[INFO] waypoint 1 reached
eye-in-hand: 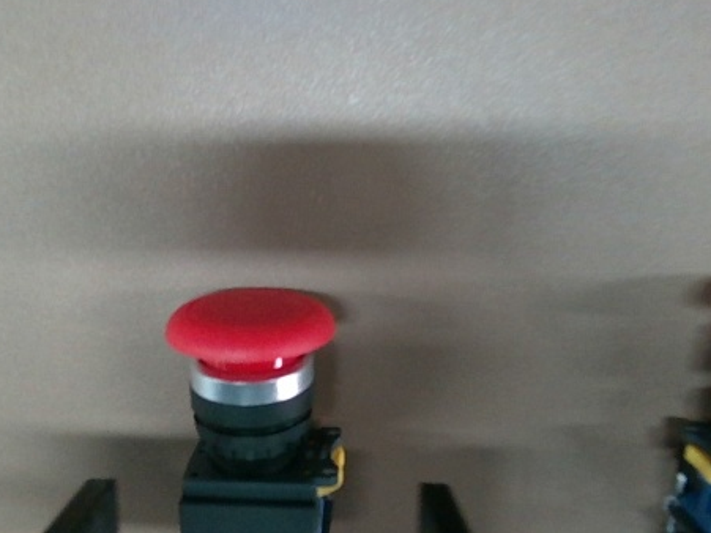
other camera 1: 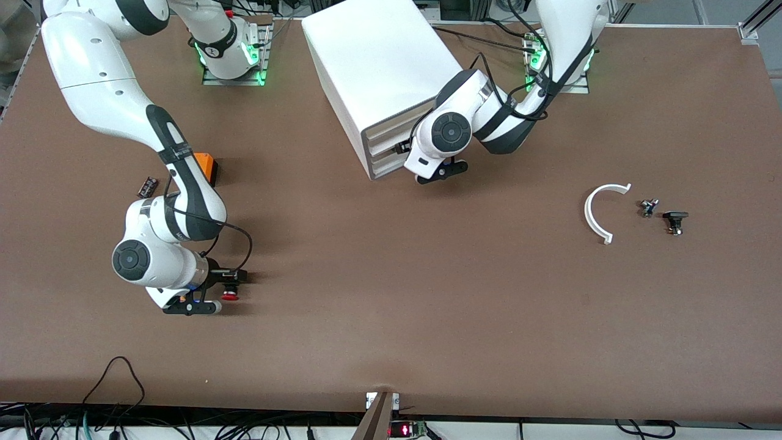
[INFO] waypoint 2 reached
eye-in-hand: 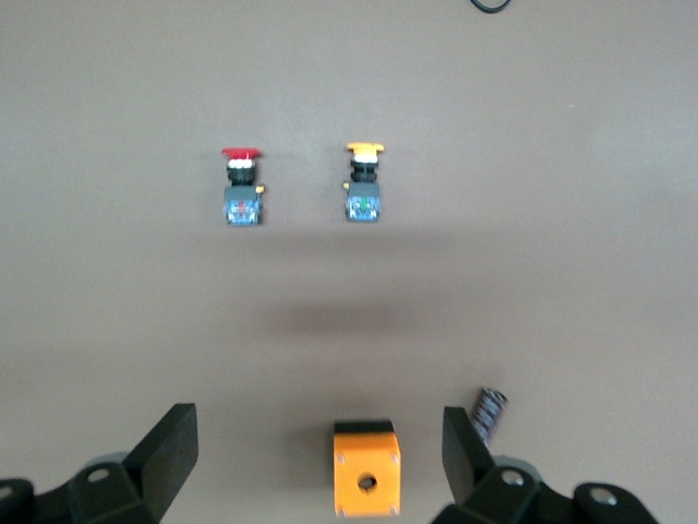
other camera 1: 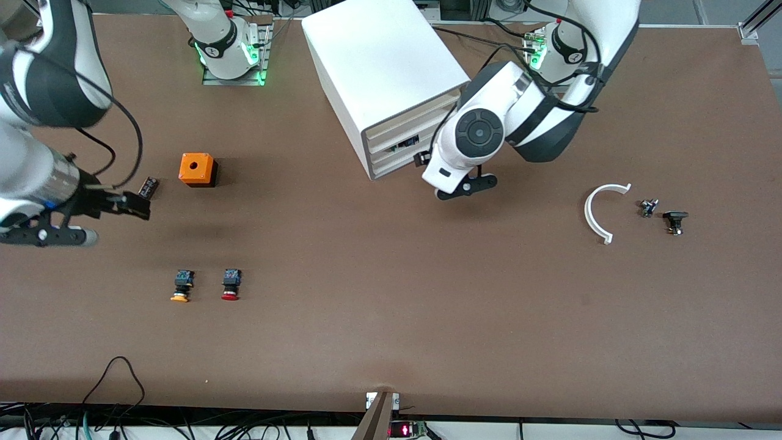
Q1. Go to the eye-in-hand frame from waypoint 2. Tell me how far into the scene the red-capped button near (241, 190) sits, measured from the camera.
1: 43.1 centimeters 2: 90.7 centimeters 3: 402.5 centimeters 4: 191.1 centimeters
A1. 1

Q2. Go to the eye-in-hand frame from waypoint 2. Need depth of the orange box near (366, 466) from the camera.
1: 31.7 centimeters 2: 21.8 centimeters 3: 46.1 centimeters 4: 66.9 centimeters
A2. 3

